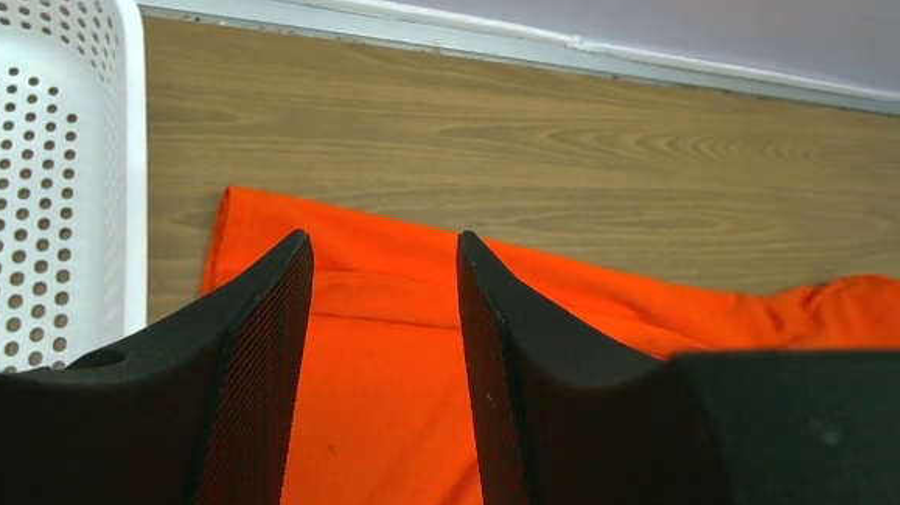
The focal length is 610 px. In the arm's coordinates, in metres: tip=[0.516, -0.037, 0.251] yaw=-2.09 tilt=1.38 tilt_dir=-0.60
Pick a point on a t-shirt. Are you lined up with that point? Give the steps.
T-shirt: pixel (383, 440)
Spot straight below the gripper: (246, 375)
Error right in the picture ≈ 0.084 m
Error up in the picture ≈ -0.032 m
Picture right, in the arm's axes = (cos(yaw), sin(yaw)) = (cos(-2.09), sin(-2.09)) = (-0.496, -0.868)
Picture up, in the arm's axes = (-sin(yaw), cos(yaw)) = (0.868, -0.496)
Move = error right × picture right + error up × picture up = 0.084 × (-0.496, -0.868) + (-0.032) × (0.868, -0.496) = (-0.069, -0.057) m
Goal = tip + move = (0.516, -0.037) + (-0.069, -0.057) = (0.447, -0.094) m
Distance to move = √((-0.069)² + (-0.057)²) = 0.089 m
Lined up (within 0.02 m)? 0.089 ≥ 0.02, so no
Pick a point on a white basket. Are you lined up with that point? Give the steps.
White basket: pixel (27, 134)
Spot straight below the gripper: (246, 375)
Error right in the picture ≈ -0.140 m
Error up in the picture ≈ 0.125 m
Picture right, in the arm's axes = (cos(yaw), sin(yaw)) = (cos(-2.09), sin(-2.09)) = (-0.496, -0.868)
Picture up, in the arm's axes = (-sin(yaw), cos(yaw)) = (0.868, -0.496)
Move = error right × picture right + error up × picture up = -0.140 × (-0.496, -0.868) + 0.125 × (0.868, -0.496) = (0.178, 0.060) m
Goal = tip + move = (0.516, -0.037) + (0.178, 0.060) = (0.694, 0.023) m
Distance to move = √(0.178² + 0.060²) = 0.188 m
Lined up (within 0.02 m)? 0.188 ≥ 0.02, so no
